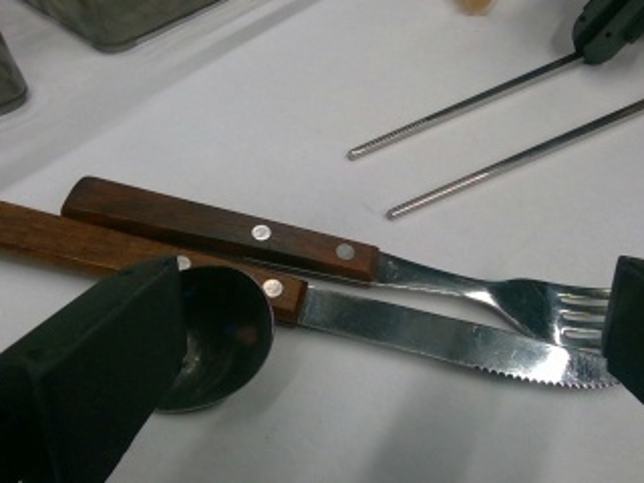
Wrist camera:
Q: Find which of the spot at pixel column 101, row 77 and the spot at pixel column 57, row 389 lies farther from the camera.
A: For the spot at pixel column 101, row 77 versus the spot at pixel column 57, row 389, the deeper object is the spot at pixel column 101, row 77.
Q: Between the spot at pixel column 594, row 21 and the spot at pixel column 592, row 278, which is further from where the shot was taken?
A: Out of the spot at pixel column 592, row 278 and the spot at pixel column 594, row 21, the one further from the camera is the spot at pixel column 594, row 21.
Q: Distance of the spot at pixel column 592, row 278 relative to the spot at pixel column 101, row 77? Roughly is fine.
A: The Euclidean distance from the spot at pixel column 101, row 77 to the spot at pixel column 592, row 278 measures 21 cm.
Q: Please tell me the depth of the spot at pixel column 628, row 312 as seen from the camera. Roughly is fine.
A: The depth of the spot at pixel column 628, row 312 is 7 cm.
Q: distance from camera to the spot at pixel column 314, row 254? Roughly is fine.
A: The camera sees the spot at pixel column 314, row 254 at a depth of 14 cm.
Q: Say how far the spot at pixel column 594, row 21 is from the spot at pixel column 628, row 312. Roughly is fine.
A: Between the spot at pixel column 594, row 21 and the spot at pixel column 628, row 312, the distance is 21 cm.
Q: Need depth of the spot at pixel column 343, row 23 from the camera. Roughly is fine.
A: The distance between the lens and the spot at pixel column 343, row 23 is 23 cm.
